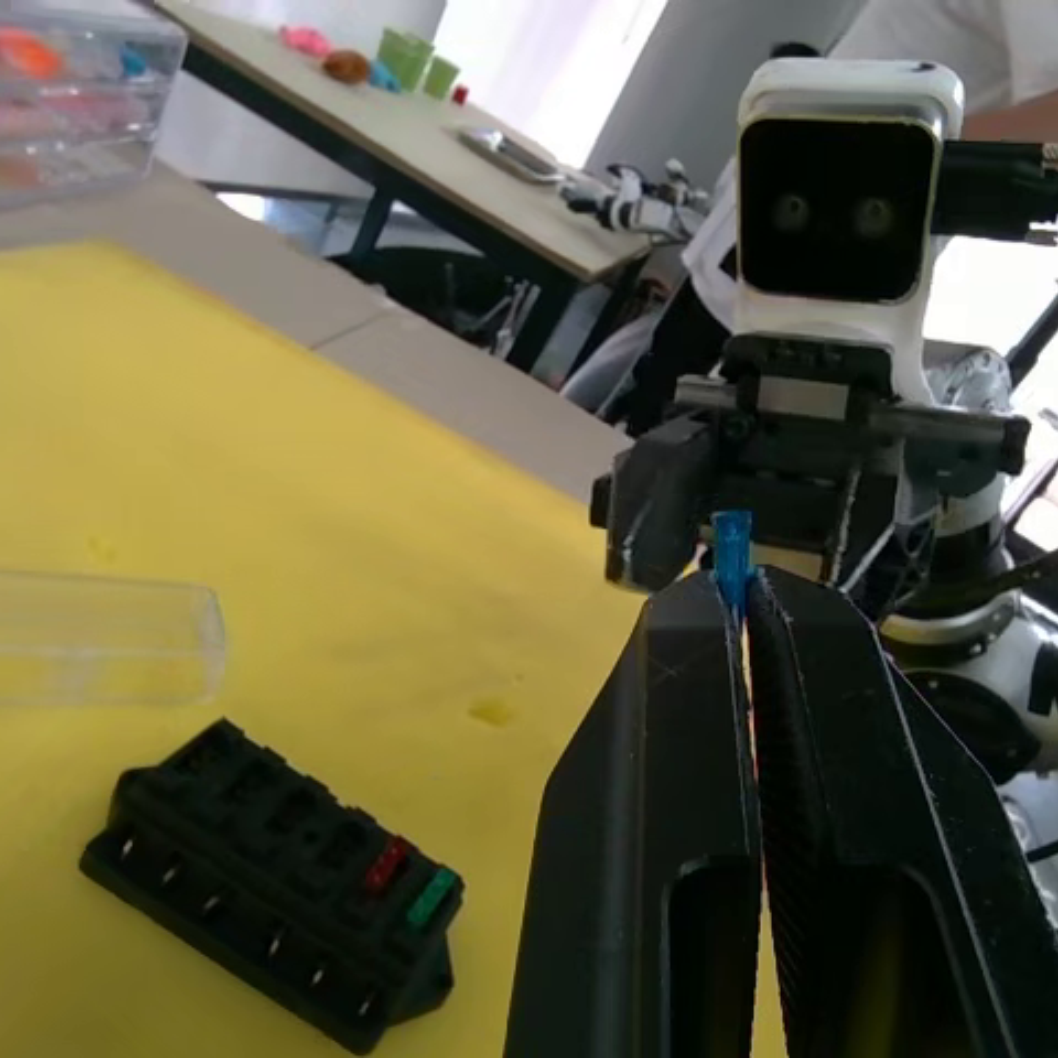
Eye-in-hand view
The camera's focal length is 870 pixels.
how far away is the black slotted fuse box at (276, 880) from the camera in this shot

It's roughly 8.5 in from the lens.

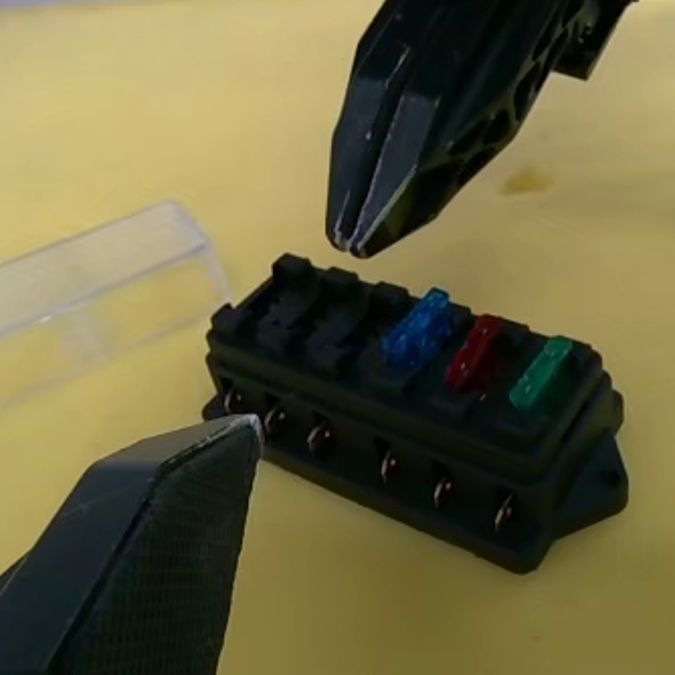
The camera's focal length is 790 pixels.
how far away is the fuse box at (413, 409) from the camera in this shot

It's roughly 6.1 in from the lens.

